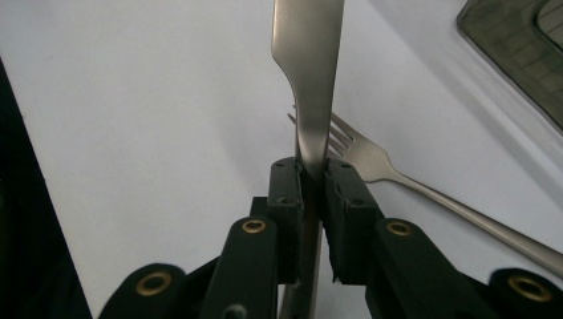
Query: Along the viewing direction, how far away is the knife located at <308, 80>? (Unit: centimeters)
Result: Approximately 8.5 centimeters.
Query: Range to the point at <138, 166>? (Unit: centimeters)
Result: Approximately 17.1 centimeters.
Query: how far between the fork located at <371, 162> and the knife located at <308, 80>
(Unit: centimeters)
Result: Approximately 8.7 centimeters.
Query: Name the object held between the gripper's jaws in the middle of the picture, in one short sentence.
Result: It is a metal table knife.
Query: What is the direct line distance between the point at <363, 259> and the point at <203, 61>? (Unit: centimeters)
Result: Approximately 16.4 centimeters.
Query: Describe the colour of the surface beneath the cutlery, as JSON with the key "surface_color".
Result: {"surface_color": "white"}
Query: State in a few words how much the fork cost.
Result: Can't tell from the photo.
